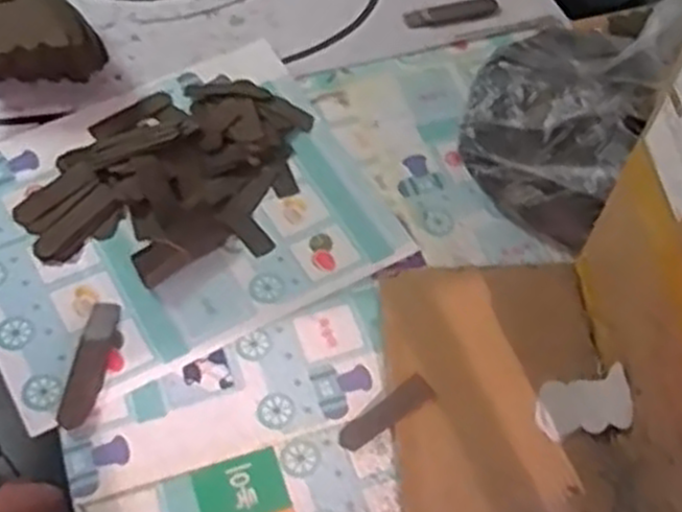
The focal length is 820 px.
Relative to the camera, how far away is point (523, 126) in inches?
37.19

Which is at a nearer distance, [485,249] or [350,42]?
[485,249]

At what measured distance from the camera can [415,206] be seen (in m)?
0.959

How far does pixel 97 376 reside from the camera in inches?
32.63

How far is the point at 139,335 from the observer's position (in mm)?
863

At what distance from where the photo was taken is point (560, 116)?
0.933m

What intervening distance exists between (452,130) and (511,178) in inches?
4.72

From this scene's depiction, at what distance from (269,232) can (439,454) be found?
0.317 meters

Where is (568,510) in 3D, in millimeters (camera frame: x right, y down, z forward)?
(214, 239, 737)

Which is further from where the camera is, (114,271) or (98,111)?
(98,111)

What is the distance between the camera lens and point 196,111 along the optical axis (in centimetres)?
100.6

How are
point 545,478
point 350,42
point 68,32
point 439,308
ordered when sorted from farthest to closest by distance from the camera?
point 350,42 → point 68,32 → point 439,308 → point 545,478

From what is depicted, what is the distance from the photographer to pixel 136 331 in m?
0.865

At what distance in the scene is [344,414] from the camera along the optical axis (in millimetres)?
814

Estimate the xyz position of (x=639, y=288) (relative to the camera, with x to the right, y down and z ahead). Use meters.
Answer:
(0.283, 0.032, 0.759)

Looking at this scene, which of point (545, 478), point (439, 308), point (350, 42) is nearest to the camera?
point (545, 478)

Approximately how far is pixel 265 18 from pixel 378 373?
0.534 meters

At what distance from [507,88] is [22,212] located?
56.5 cm

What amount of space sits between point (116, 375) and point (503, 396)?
15.44 inches

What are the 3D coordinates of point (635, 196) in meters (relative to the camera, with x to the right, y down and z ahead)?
(0.276, -0.054, 0.759)

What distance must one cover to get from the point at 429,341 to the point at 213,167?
0.323m

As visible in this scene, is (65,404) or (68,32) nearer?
(65,404)

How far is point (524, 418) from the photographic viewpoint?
795 millimetres
